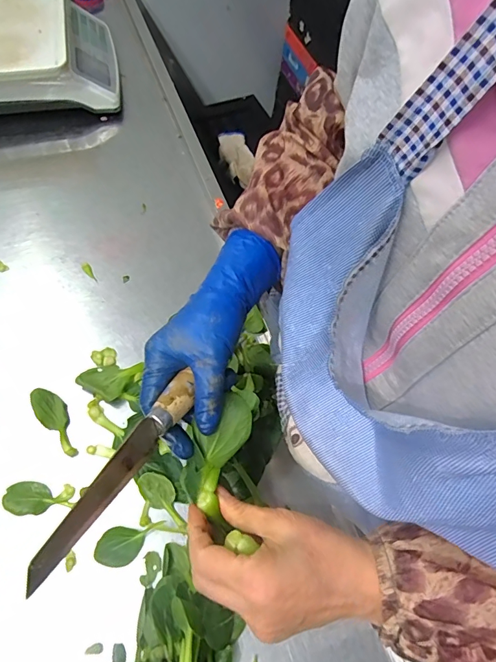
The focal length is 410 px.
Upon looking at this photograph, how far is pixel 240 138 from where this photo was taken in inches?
39.99

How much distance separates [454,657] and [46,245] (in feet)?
1.833

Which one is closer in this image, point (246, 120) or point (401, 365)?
point (401, 365)

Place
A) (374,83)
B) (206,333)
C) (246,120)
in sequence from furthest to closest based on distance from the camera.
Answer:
1. (246,120)
2. (206,333)
3. (374,83)

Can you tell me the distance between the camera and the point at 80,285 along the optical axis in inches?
19.66

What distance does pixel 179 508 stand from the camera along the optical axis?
39.2 cm

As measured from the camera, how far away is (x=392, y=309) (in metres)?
0.231

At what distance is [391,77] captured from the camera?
215mm

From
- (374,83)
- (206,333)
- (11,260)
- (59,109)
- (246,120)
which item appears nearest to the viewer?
(374,83)

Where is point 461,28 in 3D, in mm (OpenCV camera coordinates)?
(90, -128, 181)

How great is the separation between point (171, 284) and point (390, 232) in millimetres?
346

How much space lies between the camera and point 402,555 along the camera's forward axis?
253mm

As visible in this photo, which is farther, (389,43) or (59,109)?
(59,109)

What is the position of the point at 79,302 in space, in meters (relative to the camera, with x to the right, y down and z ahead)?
(-0.205, -0.034, 0.487)

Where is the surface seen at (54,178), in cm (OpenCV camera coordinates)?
(-29.8, -23.4, 61.6)

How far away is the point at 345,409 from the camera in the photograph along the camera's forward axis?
274 millimetres

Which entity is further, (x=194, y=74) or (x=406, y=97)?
(x=194, y=74)

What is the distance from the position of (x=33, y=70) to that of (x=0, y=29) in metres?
0.115

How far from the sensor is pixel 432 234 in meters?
0.192

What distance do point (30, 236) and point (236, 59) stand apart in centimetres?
85.8

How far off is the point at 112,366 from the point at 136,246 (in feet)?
0.572

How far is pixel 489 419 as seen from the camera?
195 mm

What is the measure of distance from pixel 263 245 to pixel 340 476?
0.600 ft
